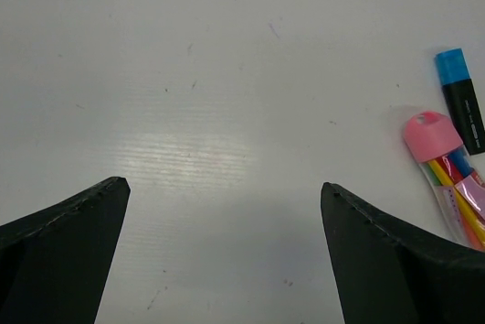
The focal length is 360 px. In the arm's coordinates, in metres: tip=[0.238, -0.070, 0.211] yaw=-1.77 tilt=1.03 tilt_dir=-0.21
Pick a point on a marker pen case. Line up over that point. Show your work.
Marker pen case: at (479, 220)
Spot straight below the gripper: (224, 196)
Error right in the image ≈ 0.218 m
Error up in the image ≈ -0.018 m
Image right, in the arm's axes = (cos(yaw), sin(yaw)) = (cos(-1.77), sin(-1.77)) = (-0.198, -0.980)
Image up, in the arm's axes = (-sin(yaw), cos(yaw)) = (0.980, -0.198)
Move = error right · image right + error up · image up = 0.218 · (-0.198, -0.980) + (-0.018) · (0.980, -0.198) = (-0.061, -0.210) m
Goal = tip + move = (0.238, -0.070) + (-0.061, -0.210) = (0.177, -0.280) m
Length of the move = √((-0.061)² + (-0.210)²) = 0.219 m
Lined up already (within 0.02 m)? 0.219 ≥ 0.02, so no
